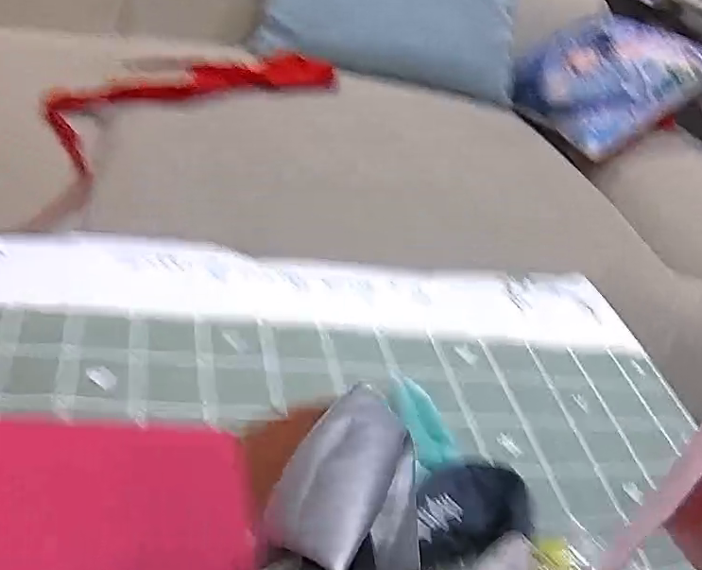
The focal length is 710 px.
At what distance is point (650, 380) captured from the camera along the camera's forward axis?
60.2 centimetres

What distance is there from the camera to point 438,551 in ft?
1.086

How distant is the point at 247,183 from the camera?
70.0 centimetres

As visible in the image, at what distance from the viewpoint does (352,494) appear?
131mm

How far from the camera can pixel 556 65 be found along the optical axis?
112.5 centimetres

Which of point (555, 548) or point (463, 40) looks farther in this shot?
point (463, 40)

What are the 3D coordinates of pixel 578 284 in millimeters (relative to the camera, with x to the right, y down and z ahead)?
(241, -5, 721)

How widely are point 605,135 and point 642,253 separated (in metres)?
0.256

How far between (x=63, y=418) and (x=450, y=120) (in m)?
0.745

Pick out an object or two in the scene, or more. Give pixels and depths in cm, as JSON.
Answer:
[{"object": "shiny silver-grey fabric", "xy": [337, 490], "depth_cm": 13.1}]

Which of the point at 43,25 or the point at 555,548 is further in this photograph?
the point at 43,25

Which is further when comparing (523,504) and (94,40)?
(94,40)

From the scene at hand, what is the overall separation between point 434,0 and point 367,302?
69.4 cm

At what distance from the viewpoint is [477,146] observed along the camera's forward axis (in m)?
0.948

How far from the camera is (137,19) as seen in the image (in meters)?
1.086

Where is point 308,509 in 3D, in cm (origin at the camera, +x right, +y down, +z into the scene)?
(-0.8, 4.2, 12.8)

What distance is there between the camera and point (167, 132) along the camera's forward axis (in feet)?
2.431

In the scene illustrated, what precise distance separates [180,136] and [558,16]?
853 millimetres
